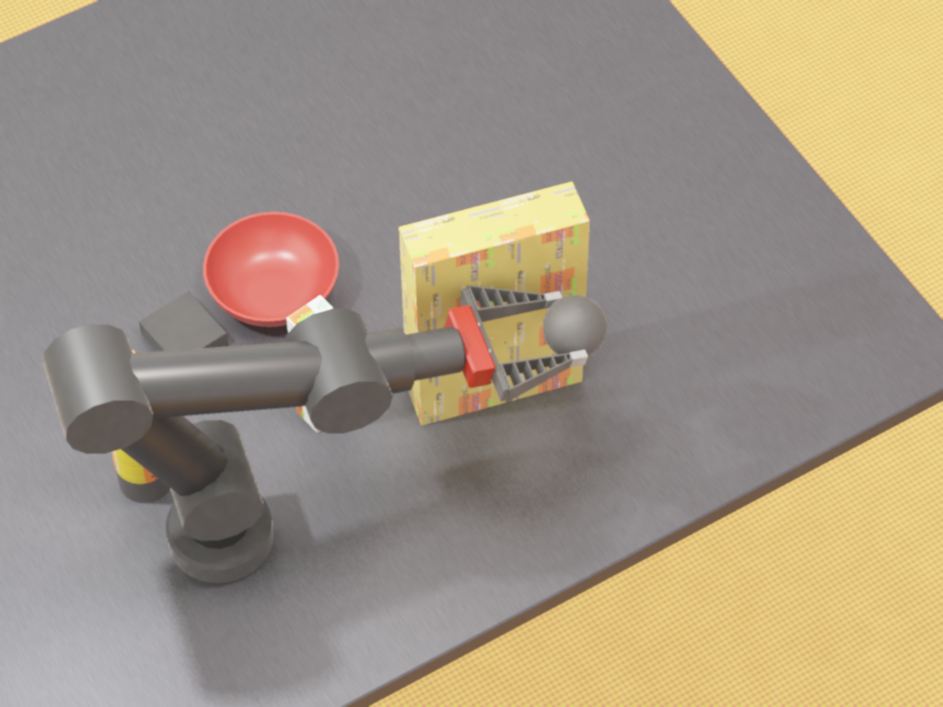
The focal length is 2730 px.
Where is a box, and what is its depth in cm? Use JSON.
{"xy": [499, 258], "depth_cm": 279.5}
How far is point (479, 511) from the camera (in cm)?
294.1
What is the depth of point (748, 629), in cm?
386.7
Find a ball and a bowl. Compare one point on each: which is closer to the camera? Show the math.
Ball: at (575, 325), depth ≈ 278.5 cm
Bowl: at (270, 267), depth ≈ 312.3 cm
Comparison: 278.5 < 312.3
Answer: ball
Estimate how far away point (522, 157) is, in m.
3.216
